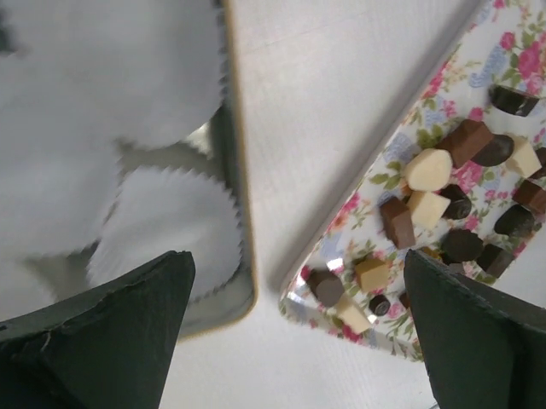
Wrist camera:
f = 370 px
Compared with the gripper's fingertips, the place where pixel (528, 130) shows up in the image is higher.
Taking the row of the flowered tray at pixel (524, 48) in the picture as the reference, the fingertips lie below it.
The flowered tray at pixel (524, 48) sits 24 cm from the gripper's fingertips.
